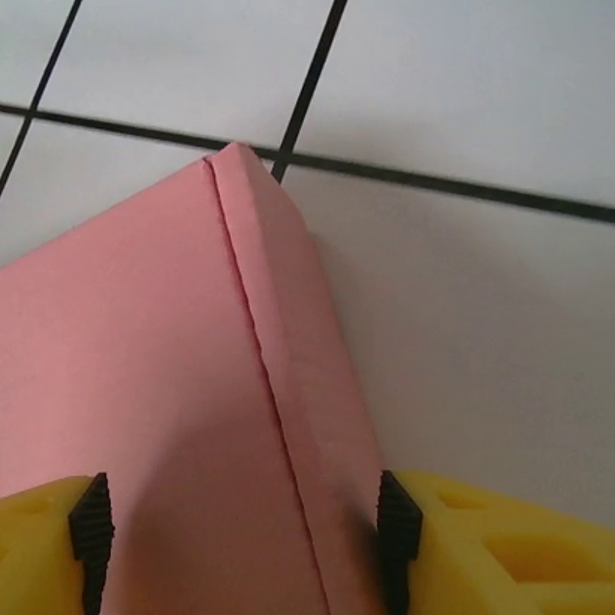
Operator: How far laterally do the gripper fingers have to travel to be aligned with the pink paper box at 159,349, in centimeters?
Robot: left by 1.4
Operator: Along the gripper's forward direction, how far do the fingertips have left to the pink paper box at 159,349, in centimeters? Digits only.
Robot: 1.9
